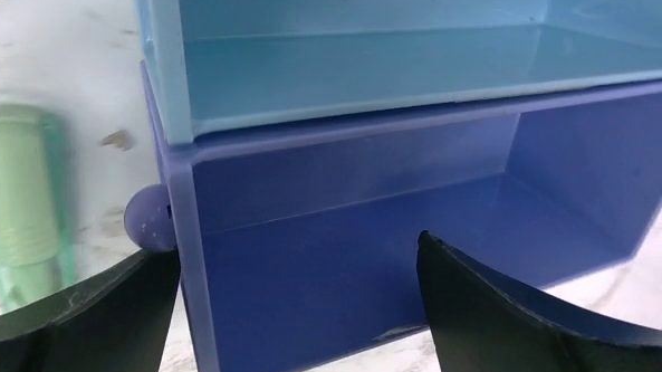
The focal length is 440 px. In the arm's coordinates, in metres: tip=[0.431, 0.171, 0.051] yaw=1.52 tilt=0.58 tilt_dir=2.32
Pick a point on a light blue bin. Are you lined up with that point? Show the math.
Light blue bin: pixel (280, 18)
Spot straight below the gripper: (267, 207)
Offset right in the picture ≈ 0.007 m
Offset up in the picture ≈ 0.070 m
Picture right, in the arm's axes = (cos(yaw), sin(yaw)) = (cos(1.52), sin(1.52)) = (0.051, 0.999)
Picture up, in the arm's axes = (-sin(yaw), cos(yaw)) = (-0.999, 0.051)
Move = offset right × picture right + offset up × picture up = 0.007 × (0.051, 0.999) + 0.070 × (-0.999, 0.051) = (-0.070, 0.011) m
Goal = tip + move = (0.431, 0.171) + (-0.070, 0.011) = (0.361, 0.182) m
Length of the move = √((-0.070)² + 0.011²) = 0.071 m
Lined up (within 0.02 m)? 0.071 ≥ 0.02, so no
